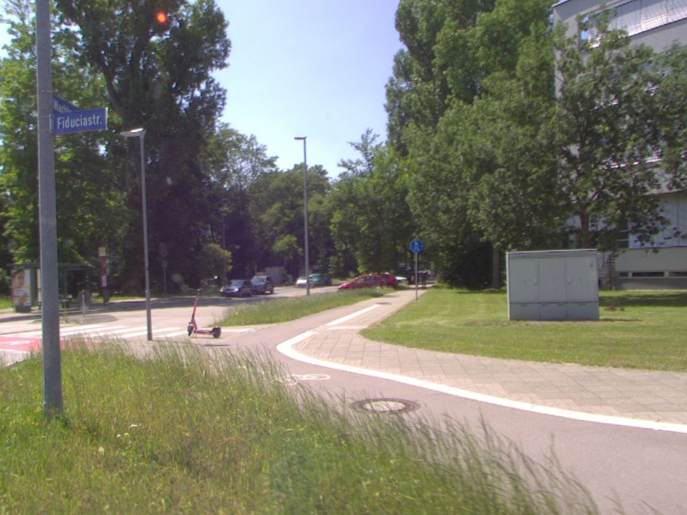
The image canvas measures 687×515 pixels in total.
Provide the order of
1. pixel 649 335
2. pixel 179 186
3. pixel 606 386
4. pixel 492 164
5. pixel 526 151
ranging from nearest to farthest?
pixel 606 386 < pixel 649 335 < pixel 526 151 < pixel 492 164 < pixel 179 186

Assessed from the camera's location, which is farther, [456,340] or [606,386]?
[456,340]

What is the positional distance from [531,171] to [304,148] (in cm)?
1263

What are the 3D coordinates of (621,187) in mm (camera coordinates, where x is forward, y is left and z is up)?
(26713, -11395, 2793)

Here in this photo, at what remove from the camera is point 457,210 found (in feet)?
134

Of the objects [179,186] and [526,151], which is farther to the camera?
[179,186]

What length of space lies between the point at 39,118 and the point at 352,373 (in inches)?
209

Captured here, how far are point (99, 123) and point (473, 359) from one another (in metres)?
6.67

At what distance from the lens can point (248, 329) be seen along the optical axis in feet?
56.4

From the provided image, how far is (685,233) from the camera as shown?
32.5 meters

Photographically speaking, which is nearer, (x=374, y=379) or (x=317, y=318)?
(x=374, y=379)

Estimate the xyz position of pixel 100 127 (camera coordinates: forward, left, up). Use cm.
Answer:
(570, 238, 123)

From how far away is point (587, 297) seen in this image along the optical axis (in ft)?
49.8

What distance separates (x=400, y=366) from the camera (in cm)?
934

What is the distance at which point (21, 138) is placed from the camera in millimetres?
37295

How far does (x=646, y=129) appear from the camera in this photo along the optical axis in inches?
930

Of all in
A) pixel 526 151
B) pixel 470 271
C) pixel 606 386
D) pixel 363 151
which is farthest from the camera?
pixel 363 151

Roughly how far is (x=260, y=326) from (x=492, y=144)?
13591 mm

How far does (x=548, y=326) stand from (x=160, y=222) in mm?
44307

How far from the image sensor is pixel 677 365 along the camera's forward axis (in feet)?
28.6

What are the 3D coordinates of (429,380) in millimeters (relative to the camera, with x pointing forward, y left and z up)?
(8307, -1134, -1592)

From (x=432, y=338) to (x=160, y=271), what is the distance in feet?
150

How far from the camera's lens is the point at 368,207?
55.5 meters
